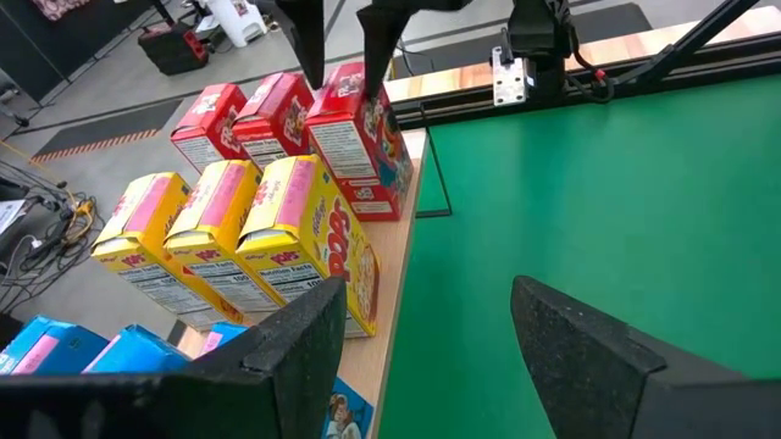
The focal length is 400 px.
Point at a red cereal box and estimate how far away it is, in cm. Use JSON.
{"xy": [201, 135], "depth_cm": 33.7}
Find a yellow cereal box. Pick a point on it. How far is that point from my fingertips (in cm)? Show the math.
Where the fingertips would meet: pixel (430, 292), depth: about 11.0 cm
Yellow cereal box: pixel (201, 239), depth: about 23.7 cm
Ahead = object depth - fingertip depth = 23.7 - 11.0 = 12.7 cm
Right of the fingertips: about -12.6 cm
Down from the fingertips: about -0.9 cm
Total distance = sqrt(ahead^2 + right^2 + down^2) = sqrt(12.7^2 + (-12.6)^2 + (-0.9)^2) = 17.9 cm
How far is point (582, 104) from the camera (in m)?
0.614
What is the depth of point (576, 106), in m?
0.613
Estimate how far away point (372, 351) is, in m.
0.292
